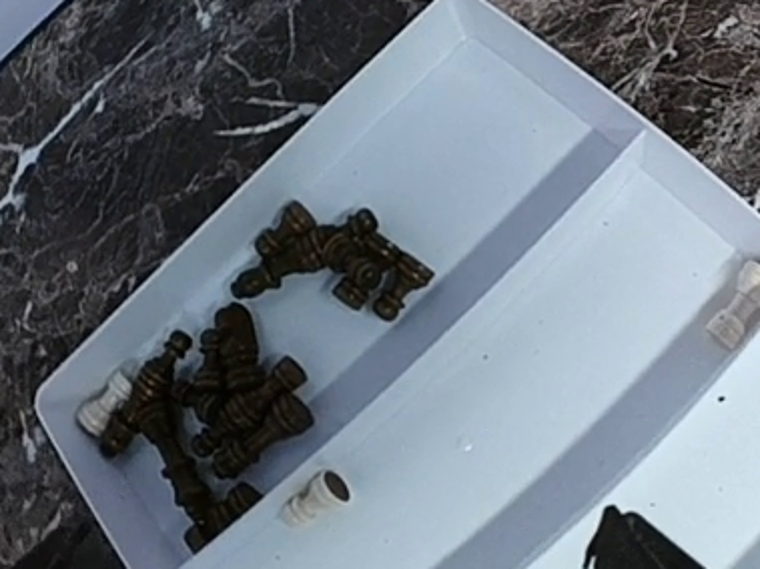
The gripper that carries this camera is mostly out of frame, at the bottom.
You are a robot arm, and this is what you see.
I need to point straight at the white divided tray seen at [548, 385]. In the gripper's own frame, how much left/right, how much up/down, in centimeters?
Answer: 7.8 centimetres to the right, 7.8 centimetres down
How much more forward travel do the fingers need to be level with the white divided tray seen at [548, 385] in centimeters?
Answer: Approx. 13.5 centimetres
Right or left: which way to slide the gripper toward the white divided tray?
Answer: Right
